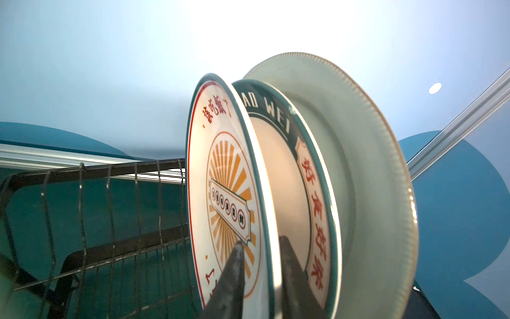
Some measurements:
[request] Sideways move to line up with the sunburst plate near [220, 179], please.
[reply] Left: 1.3 inches
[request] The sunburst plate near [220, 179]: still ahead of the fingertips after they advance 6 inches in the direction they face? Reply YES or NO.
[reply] NO
